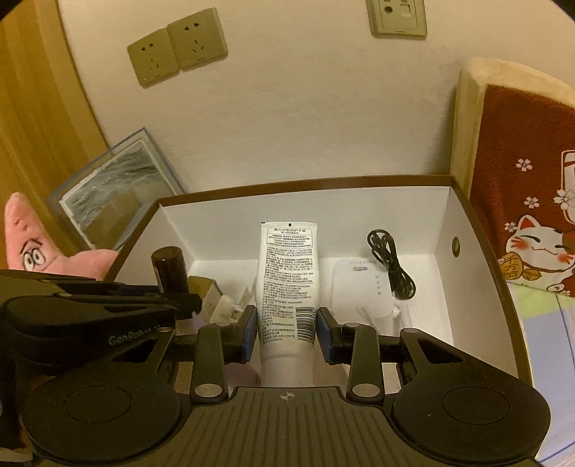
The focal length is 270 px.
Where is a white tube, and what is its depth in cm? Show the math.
Position in the image: (288, 276)
Edges: (256, 304), (317, 304)
Apparent size = 317 − 256 = 61 px
Physical size ≈ 3.4 cm
Distance from the camera = focal length × physical size / apparent size = 270 × 3.4 / 61 = 15.0 cm
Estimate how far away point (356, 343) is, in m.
0.08
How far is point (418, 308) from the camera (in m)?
0.26
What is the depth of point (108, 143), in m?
0.44
